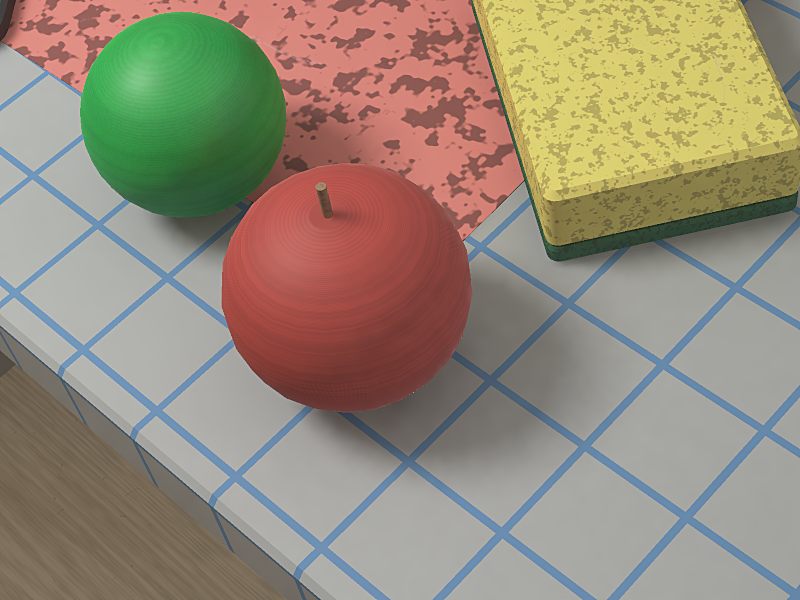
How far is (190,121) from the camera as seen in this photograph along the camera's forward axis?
0.397 m

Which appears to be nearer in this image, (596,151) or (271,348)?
(271,348)

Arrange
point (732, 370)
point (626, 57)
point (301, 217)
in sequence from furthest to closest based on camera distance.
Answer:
1. point (626, 57)
2. point (732, 370)
3. point (301, 217)

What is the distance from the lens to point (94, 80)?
40.7 centimetres

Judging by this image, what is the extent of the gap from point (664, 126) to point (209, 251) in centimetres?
13.1

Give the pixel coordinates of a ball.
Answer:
(183, 114)

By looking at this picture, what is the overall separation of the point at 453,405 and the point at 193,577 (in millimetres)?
1047

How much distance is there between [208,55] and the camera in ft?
1.315

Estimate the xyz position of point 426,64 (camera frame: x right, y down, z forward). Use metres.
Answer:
(0.008, -0.072, 0.464)

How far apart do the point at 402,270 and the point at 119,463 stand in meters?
1.167

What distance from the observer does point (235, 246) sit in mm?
368

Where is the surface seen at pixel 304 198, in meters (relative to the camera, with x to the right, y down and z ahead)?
(-0.023, -0.024, 0.363)

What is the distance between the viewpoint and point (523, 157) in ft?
1.377

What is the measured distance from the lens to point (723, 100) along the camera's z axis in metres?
0.403

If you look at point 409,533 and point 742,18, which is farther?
point 742,18

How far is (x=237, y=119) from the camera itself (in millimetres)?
402

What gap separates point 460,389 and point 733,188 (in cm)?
8.9

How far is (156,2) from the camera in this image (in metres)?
0.497
